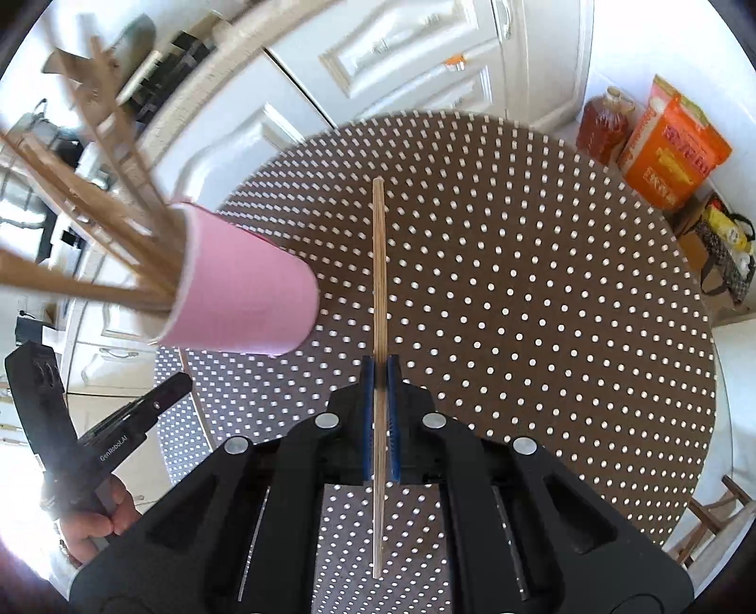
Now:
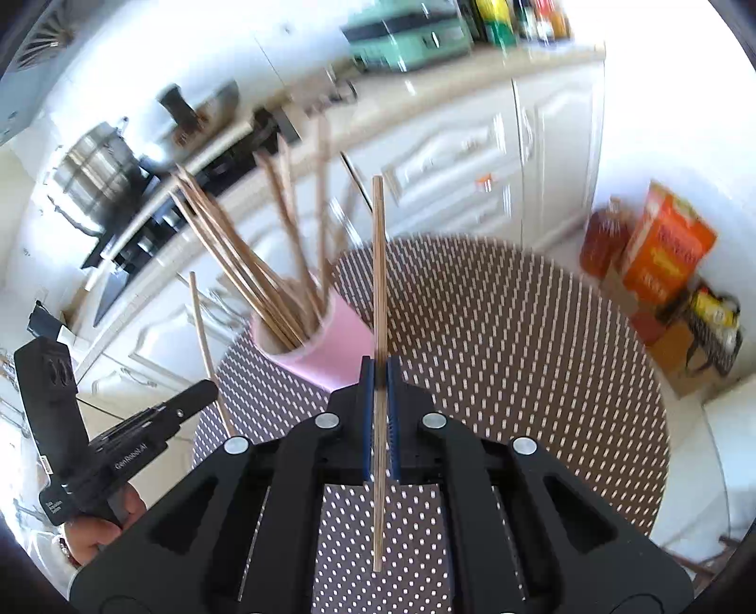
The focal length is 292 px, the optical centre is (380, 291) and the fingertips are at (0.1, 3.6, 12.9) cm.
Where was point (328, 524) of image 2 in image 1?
[326, 517]
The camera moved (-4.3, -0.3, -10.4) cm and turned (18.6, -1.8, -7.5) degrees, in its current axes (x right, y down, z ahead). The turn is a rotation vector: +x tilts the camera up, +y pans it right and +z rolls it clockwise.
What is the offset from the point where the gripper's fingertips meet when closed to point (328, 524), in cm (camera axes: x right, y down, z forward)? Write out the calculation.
Same point in image 1: (326, 517)
Lens distortion: large, but it has little effect on this depth
With the camera's turn undone = (326, 517) rotated by (-18.6, 1.8, 7.5) degrees = (267, 711)
Parallax in y = 711 - 524 = 187 px
Pixels from centre = 711 - 291 = 420 px
Depth = (focal length * move down - pixels from centre * move ahead) / parallax = (292 * (-0.3) - 420 * (-10.4)) / 187 = (-87.6 - (-4368)) / 187 = 4280.4 / 187 = 22.9 cm
Right of the camera: about -5.4 cm
Down from the camera: about 24.4 cm
From the fingertips = (right, down, depth) - fingertips = (-5.4, 24.4, 22.9) - (0.1, 3.6, 12.9) = (-5.5, 20.8, 10.0) cm
Would closing now pinch that exact spot? no
